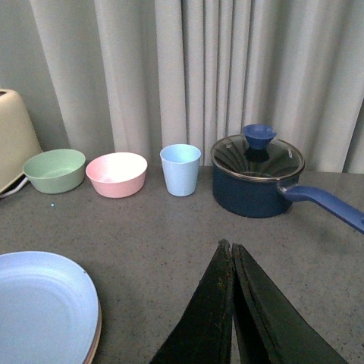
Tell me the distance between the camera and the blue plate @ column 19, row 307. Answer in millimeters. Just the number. 369
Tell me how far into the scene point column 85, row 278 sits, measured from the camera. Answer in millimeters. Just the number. 363
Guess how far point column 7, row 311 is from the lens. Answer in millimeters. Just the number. 365
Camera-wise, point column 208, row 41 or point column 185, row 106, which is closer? point column 208, row 41
